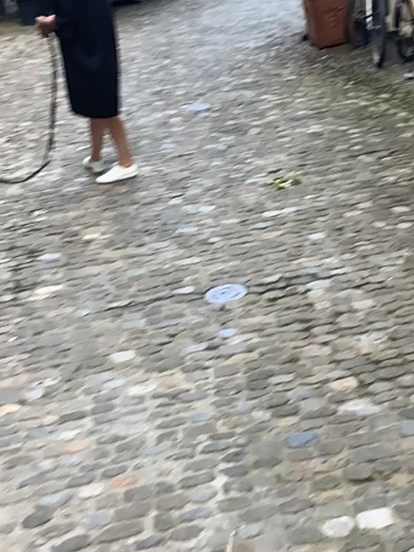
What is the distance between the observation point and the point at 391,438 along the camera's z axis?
3253mm

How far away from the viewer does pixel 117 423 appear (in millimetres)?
3612

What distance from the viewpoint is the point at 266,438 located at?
11.1 feet

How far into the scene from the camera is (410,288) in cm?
425

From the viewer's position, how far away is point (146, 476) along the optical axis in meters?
3.27

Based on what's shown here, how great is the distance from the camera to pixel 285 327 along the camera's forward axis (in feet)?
13.5

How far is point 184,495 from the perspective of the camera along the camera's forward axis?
10.3ft
